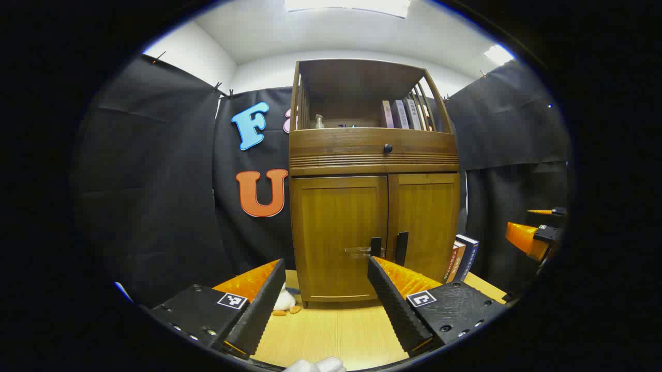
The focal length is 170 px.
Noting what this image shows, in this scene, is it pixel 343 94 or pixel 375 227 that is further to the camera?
pixel 343 94

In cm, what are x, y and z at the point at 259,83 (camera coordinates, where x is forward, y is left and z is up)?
(89.6, 50.1, 85.2)

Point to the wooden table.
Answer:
[331,335]

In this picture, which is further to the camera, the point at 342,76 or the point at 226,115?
the point at 226,115

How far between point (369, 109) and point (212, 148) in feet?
3.068

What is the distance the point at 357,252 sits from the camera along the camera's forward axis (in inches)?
17.46

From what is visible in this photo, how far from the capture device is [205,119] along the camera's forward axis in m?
0.683

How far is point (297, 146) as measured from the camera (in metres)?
0.439

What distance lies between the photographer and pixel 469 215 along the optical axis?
0.576 metres

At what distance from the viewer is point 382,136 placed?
1.426 ft

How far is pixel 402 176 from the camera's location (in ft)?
1.422

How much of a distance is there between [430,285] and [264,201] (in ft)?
2.929

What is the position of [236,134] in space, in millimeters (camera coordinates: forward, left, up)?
(860, 568, 376)

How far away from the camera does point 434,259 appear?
0.436 m

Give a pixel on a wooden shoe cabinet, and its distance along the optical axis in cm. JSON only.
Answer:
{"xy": [373, 155], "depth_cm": 43.3}

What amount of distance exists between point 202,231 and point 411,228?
37.50 inches

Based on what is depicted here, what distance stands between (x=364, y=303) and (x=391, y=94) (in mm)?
1118

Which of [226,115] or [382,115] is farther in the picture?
[226,115]

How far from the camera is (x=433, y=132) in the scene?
0.427m
